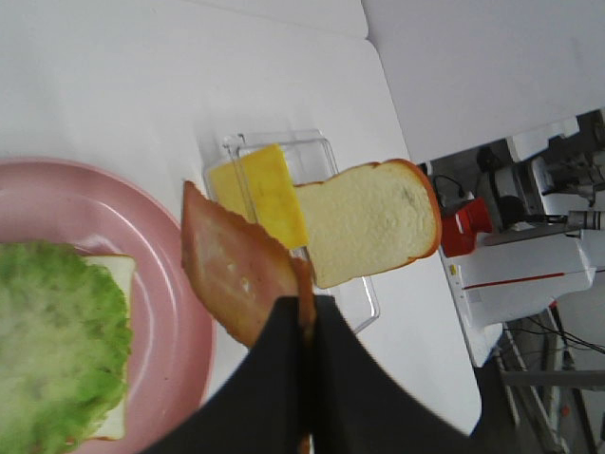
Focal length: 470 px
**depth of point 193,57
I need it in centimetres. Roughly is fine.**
Around 42 centimetres

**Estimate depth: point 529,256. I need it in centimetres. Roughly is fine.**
Around 167 centimetres

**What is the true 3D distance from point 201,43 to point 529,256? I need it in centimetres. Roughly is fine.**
Around 155 centimetres

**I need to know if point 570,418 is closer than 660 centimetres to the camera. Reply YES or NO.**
YES

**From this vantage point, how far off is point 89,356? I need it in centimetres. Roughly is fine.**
Around 27 centimetres

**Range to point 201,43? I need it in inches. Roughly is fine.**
Around 17 inches

